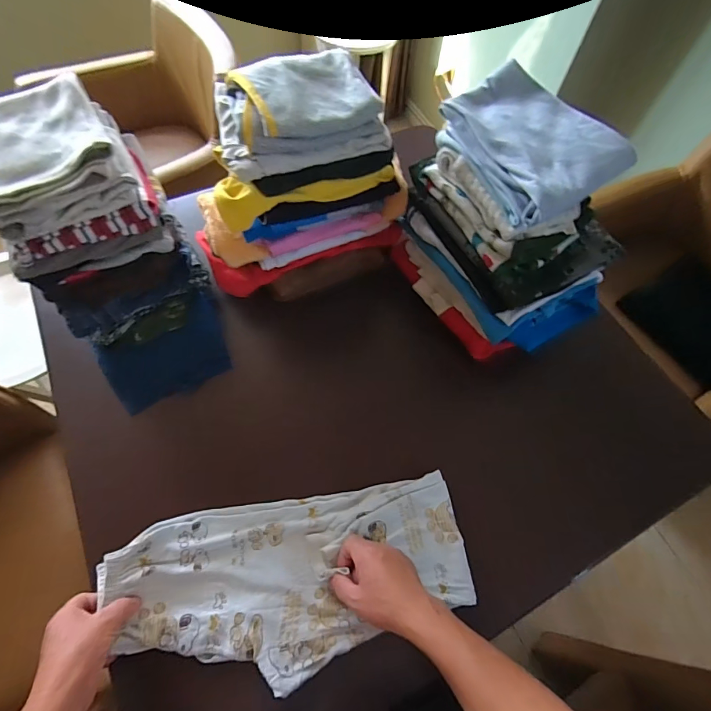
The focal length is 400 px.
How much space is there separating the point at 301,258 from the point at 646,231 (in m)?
1.144

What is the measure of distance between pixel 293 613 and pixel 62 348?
0.588 metres

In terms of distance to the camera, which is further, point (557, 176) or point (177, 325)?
point (177, 325)

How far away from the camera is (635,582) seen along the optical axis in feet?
4.254

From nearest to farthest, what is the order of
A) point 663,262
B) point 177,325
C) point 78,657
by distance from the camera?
point 78,657 < point 177,325 < point 663,262

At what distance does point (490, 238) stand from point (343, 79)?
306 millimetres

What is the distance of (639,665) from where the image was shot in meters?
0.819

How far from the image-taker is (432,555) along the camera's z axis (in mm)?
572

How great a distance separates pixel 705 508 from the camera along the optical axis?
59.10 inches

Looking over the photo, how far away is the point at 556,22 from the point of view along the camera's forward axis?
1.353 metres

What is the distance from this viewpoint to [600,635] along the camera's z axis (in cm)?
123.9

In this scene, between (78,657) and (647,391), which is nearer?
(78,657)

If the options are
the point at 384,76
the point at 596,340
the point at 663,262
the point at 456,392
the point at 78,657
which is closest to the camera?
the point at 78,657

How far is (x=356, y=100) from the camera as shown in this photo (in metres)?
0.544

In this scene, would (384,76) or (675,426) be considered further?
(384,76)

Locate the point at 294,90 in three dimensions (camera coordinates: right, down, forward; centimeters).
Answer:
(-7.9, -34.2, 51.8)

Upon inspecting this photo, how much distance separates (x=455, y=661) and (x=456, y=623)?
0.117 feet

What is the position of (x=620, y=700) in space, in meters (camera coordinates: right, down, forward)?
(0.561, 0.731, 0.851)

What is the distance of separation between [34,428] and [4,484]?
0.134 m

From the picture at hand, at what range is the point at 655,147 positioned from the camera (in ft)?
5.193

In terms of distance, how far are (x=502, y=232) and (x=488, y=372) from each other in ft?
1.318

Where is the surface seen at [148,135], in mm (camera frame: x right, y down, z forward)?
(-774, -819, 1498)

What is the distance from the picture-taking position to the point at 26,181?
0.508 m
